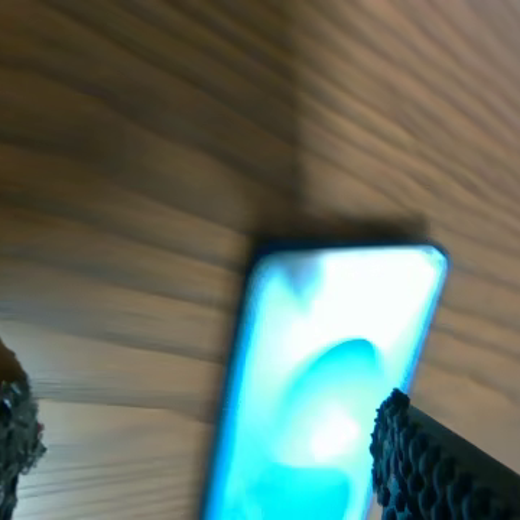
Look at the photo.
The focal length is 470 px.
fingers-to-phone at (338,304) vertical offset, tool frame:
Up by 6 millimeters
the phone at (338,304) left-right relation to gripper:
Right
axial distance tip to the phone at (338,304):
38 millimeters
